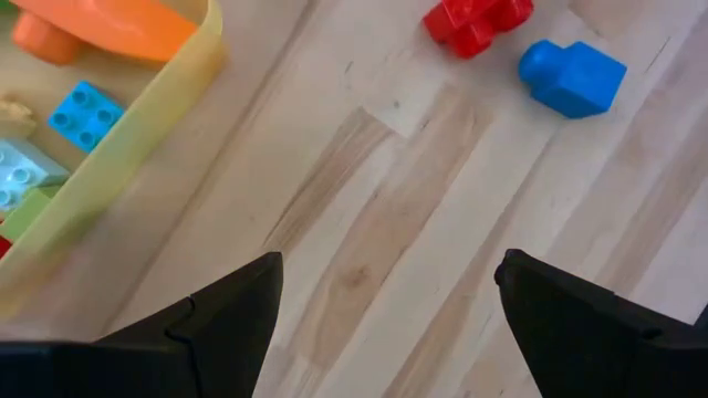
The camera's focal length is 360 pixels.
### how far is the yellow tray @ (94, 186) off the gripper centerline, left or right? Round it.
Left 15 centimetres.

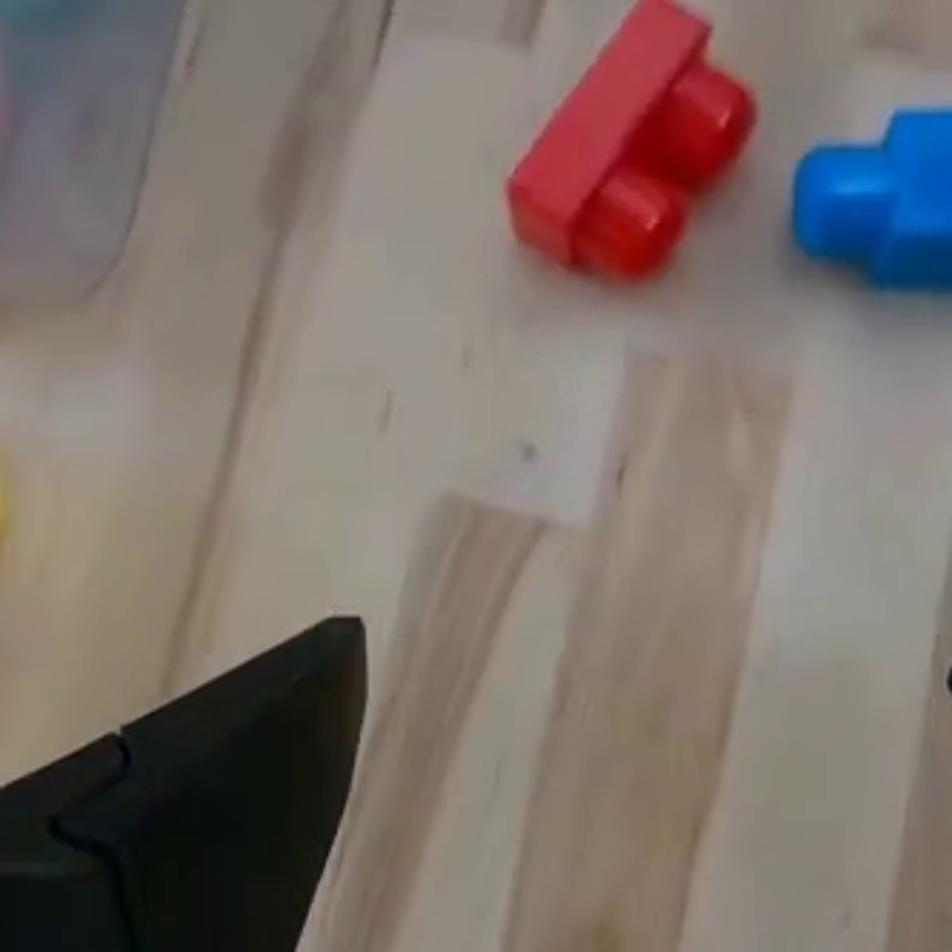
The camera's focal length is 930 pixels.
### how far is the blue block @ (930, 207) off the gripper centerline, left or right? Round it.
Right 7 centimetres.

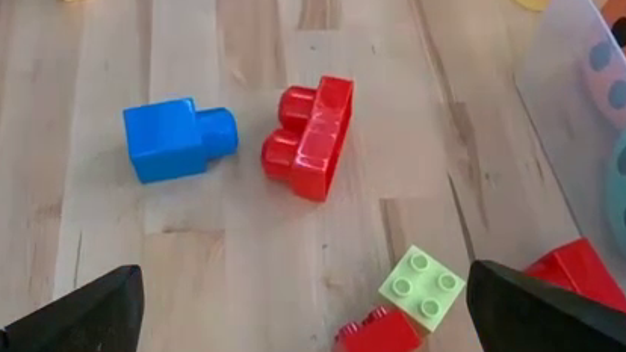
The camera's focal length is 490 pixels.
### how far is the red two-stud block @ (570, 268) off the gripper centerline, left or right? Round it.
Right 13 centimetres.

